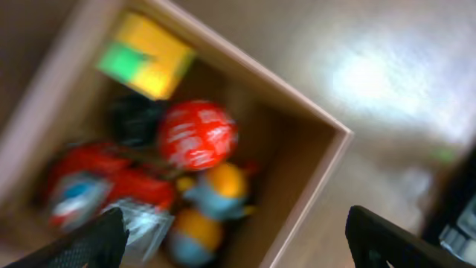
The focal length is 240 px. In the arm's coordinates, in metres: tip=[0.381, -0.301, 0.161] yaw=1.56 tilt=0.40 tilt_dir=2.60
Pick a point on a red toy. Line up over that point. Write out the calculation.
Red toy: pixel (197, 137)
Spot straight below the gripper: (210, 161)
Offset right in the picture ≈ -0.011 m
Offset up in the picture ≈ 0.020 m
Picture right, in the arm's axes = (cos(yaw), sin(yaw)) = (cos(1.56), sin(1.56)) = (0.011, 1.000)
Picture up, in the arm's axes = (-sin(yaw), cos(yaw)) = (-1.000, 0.011)
Move = offset right · picture right + offset up · picture up = -0.011 · (0.011, 1.000) + 0.020 · (-1.000, 0.011) = (-0.020, -0.011) m
Goal = tip + move = (0.381, -0.301) + (-0.020, -0.011) = (0.361, -0.312) m
Length of the move = √((-0.020)² + (-0.011)²) = 0.023 m
Lined up before moving (within 0.02 m)? 0.023 ≥ 0.02, so no
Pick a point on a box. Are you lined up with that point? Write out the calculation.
Box: pixel (294, 138)
Spot straight below the gripper: (210, 161)
Offset right in the picture ≈ 0.090 m
Offset up in the picture ≈ 0.013 m
Picture right, in the arm's axes = (cos(yaw), sin(yaw)) = (cos(1.56), sin(1.56)) = (0.011, 1.000)
Picture up, in the arm's axes = (-sin(yaw), cos(yaw)) = (-1.000, 0.011)
Move = offset right · picture right + offset up · picture up = 0.090 · (0.011, 1.000) + 0.013 · (-1.000, 0.011) = (-0.012, 0.090) m
Goal = tip + move = (0.381, -0.301) + (-0.012, 0.090) = (0.369, -0.211) m
Length of the move = √((-0.012)² + 0.090²) = 0.091 m
Lined up (within 0.02 m)? 0.091 ≥ 0.02, so no
